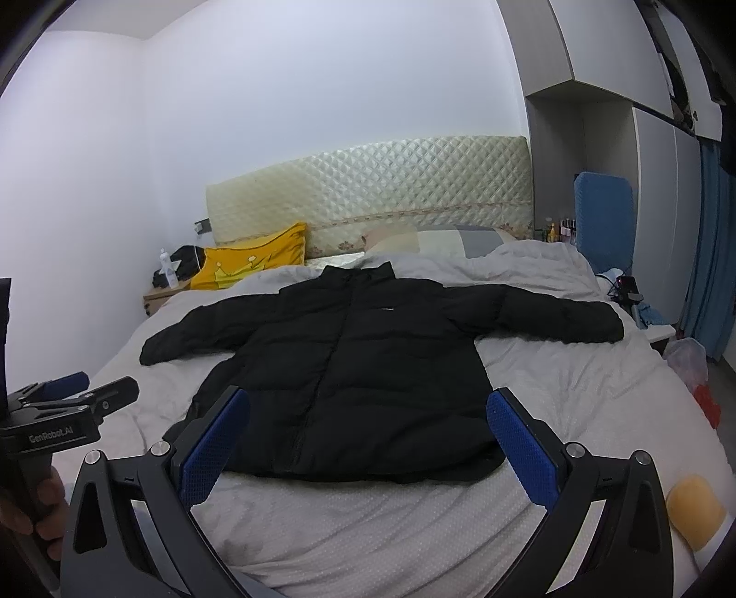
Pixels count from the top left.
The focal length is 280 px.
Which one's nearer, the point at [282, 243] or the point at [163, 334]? The point at [163, 334]
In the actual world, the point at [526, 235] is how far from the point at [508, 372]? 105.5 centimeters
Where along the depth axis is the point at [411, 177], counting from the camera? 118.6 centimeters
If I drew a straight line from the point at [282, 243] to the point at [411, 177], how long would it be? 66.5 centimeters
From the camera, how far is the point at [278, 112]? 115.9 centimeters
